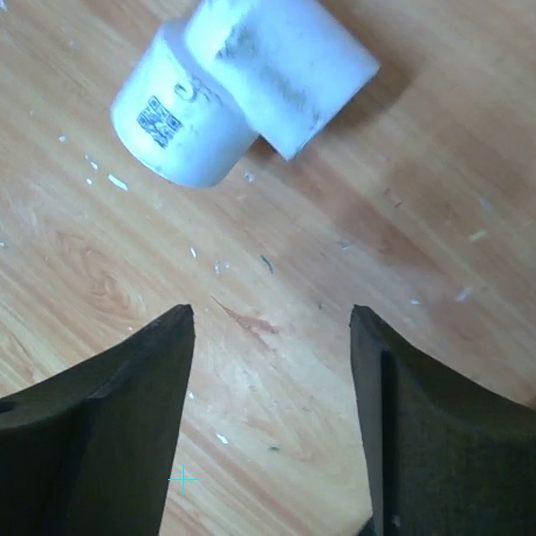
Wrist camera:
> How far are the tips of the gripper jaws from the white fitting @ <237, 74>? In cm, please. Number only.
6.9
